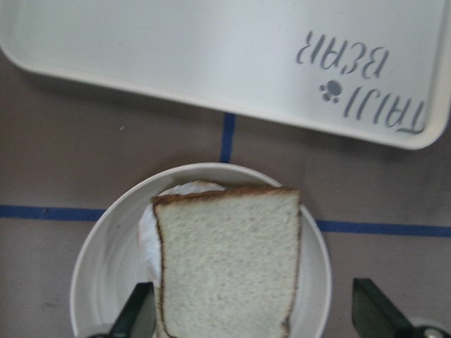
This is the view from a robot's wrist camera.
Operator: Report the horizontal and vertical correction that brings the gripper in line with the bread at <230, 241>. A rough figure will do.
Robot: left 1 cm, up 0 cm
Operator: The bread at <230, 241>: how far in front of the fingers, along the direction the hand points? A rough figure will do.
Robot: approx. 7 cm
